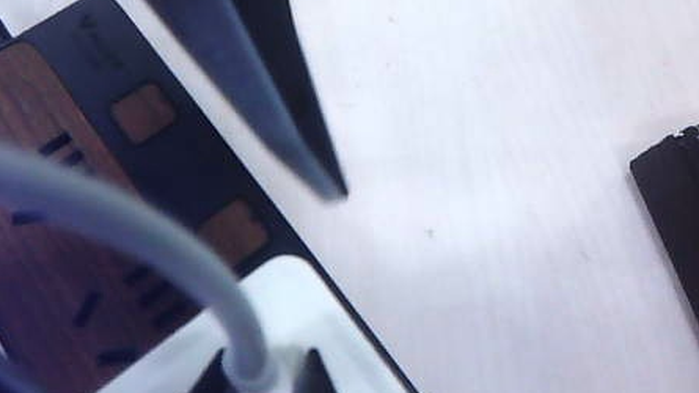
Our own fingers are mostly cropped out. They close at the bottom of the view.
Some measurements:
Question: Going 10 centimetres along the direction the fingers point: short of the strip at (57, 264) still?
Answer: no

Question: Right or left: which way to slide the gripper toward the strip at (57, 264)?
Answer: left

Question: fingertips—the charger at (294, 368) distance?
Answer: 4 millimetres

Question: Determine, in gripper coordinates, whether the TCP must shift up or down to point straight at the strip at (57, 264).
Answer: down

